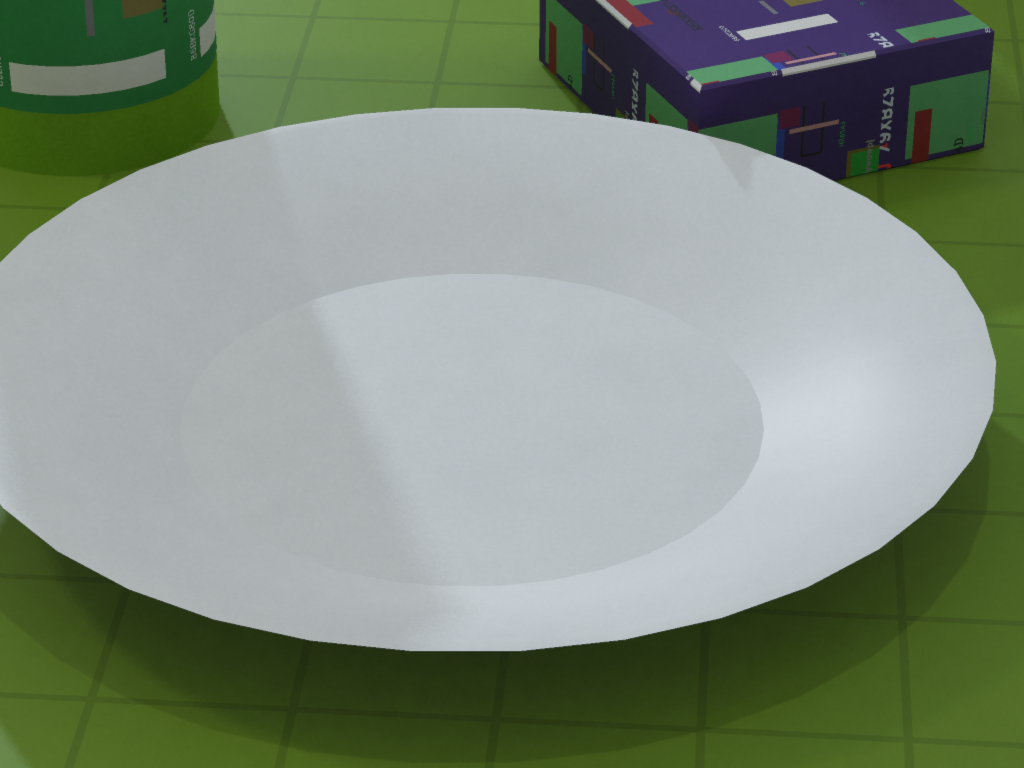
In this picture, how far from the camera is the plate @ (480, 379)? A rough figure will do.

About 571 millimeters.

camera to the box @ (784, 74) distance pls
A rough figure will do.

I'd estimate 627 millimeters.

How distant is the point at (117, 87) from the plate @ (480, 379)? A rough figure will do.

Close to 122 millimeters.

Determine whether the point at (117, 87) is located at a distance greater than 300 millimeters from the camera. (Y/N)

Y

